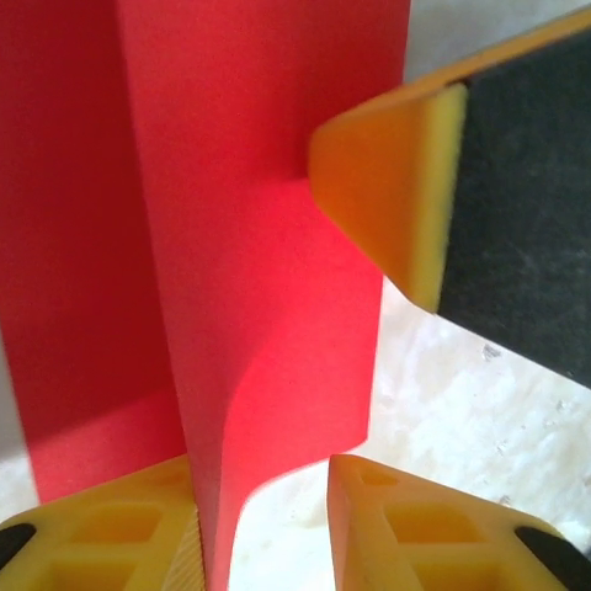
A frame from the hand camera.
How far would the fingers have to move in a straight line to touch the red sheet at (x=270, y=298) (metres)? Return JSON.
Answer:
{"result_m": 0.045}
